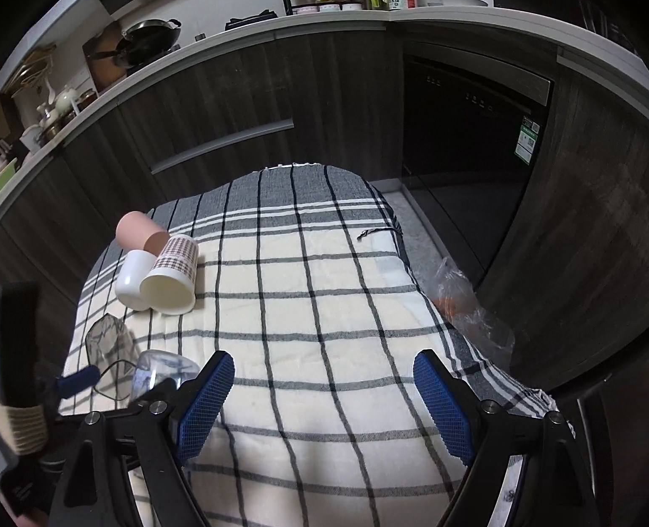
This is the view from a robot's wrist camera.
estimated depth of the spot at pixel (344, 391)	21.1 cm.
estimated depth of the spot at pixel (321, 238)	33.9 cm.
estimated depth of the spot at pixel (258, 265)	32.4 cm.
